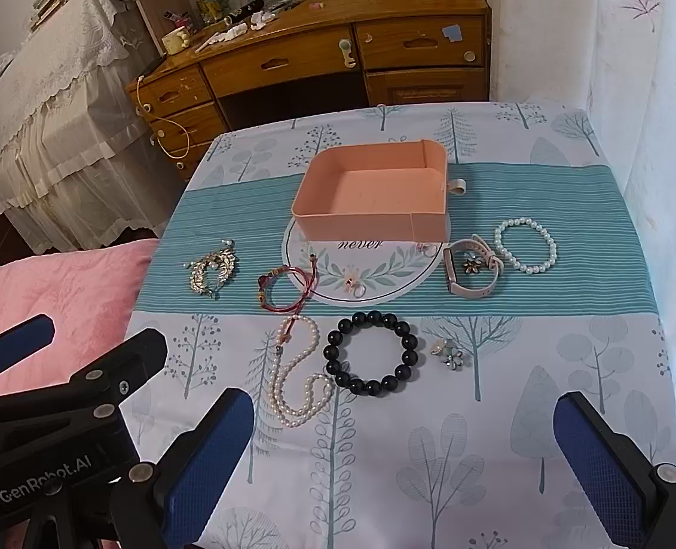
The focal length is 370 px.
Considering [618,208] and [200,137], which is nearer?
[618,208]

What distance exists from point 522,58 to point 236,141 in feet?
1.818

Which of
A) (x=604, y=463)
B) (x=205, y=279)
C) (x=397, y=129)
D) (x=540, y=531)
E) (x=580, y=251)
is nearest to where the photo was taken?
(x=604, y=463)

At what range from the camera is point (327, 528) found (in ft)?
0.880

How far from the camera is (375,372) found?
0.337 m

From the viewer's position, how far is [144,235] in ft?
5.157

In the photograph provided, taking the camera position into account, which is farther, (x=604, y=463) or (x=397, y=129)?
(x=397, y=129)

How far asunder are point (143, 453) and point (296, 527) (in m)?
0.212

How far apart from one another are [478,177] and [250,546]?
19.66 inches

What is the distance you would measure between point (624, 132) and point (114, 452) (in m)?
0.540

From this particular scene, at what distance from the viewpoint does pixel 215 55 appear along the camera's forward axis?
93.2cm

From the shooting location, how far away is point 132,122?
3.938ft

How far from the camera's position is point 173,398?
0.385m

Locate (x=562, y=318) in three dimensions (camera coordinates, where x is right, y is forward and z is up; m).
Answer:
(0.219, 0.311, -0.042)

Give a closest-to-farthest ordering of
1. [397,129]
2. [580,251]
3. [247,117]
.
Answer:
1. [580,251]
2. [397,129]
3. [247,117]

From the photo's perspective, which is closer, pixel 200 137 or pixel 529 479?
pixel 529 479

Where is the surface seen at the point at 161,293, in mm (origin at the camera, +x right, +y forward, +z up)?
(-254, 482, -24)

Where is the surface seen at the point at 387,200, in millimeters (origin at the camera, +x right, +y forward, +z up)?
(60, 455, 94)

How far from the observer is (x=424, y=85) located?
92.1cm

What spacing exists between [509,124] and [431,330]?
0.367 m

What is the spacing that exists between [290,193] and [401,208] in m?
0.166

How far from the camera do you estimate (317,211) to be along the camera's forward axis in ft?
1.521

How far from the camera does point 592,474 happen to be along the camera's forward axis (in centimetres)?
6.9
